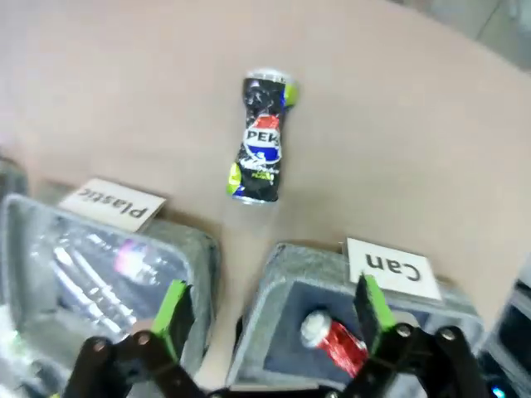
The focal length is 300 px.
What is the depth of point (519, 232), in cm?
31.5
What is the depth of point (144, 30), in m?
0.307
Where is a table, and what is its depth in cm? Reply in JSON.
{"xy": [398, 125], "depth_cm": 30.6}
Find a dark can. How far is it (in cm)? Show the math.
Location: (260, 138)
Endpoints: (252, 203), (273, 69)
Size in the image = √((273 − 252)² + (203 − 69)²) = 136 px
Physical size ≈ 13.0 cm
Distance = focal length × physical size ÷ size in the image = 300 × 13.0 ÷ 136 = 28.7 cm
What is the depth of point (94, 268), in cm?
37.4
